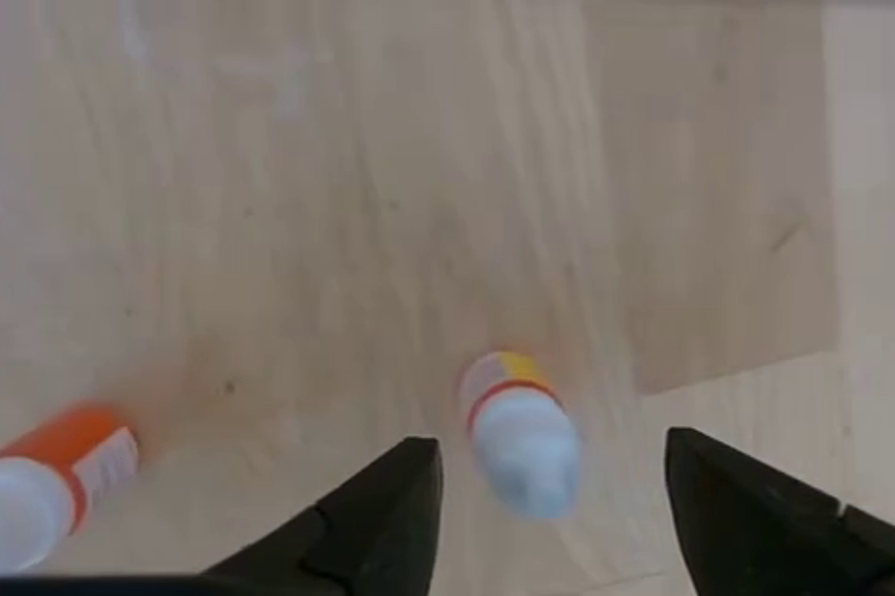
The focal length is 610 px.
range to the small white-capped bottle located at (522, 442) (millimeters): 96
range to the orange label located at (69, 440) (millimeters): 112
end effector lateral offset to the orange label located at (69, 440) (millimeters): left 89
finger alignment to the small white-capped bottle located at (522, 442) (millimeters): left 6, up 8
